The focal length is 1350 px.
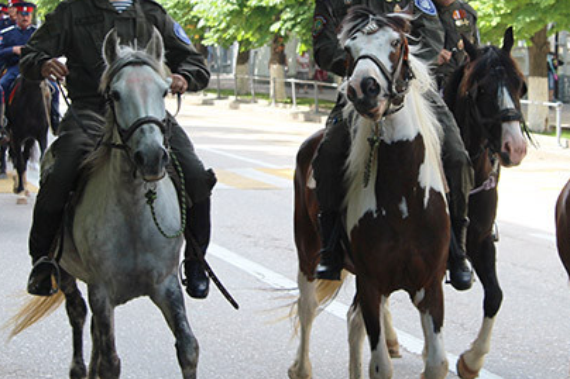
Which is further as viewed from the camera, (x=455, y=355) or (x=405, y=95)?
(x=455, y=355)

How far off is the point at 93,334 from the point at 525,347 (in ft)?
10.4

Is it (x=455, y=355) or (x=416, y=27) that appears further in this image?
(x=455, y=355)

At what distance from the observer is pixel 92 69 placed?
23.6ft

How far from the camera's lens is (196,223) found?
7.00 metres

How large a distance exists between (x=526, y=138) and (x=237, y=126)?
28.4 meters

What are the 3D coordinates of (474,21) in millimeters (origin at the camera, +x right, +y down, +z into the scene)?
(1223, -1084, 8636)

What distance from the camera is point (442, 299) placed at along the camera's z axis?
21.1 feet

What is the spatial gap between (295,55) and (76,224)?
5318 centimetres

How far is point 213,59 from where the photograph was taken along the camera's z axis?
68.5m

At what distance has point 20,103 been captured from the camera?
55.0ft

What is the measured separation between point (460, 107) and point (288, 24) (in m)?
27.2

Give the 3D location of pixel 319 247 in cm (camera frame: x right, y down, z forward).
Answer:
(20, 32, 765)

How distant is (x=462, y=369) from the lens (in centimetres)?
755

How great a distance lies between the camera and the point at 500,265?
1219 centimetres

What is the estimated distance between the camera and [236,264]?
1227cm

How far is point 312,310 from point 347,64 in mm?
1961

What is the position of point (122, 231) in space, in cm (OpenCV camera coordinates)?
(-76, 20, 649)

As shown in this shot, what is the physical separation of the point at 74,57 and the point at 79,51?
0.06m

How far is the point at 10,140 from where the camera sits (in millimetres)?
17166
